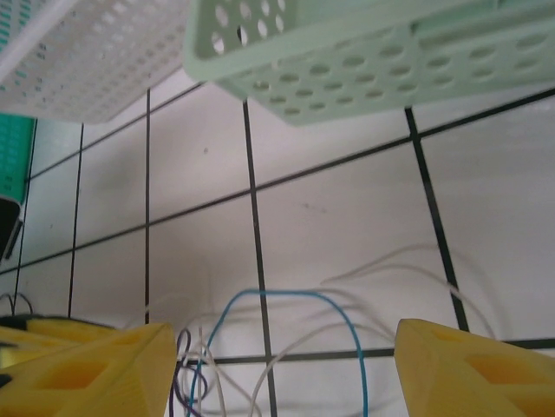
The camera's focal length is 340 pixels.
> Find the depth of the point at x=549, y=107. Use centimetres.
Around 14.6 cm.
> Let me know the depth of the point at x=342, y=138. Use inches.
The point at x=342, y=138 sits about 7.6 in away.
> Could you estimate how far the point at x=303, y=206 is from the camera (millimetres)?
The depth is 197 mm.
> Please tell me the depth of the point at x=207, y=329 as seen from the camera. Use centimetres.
Looks like 21.4 cm.
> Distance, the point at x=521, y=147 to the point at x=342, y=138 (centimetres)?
Roughly 8.5 cm.
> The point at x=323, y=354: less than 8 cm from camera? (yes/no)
no
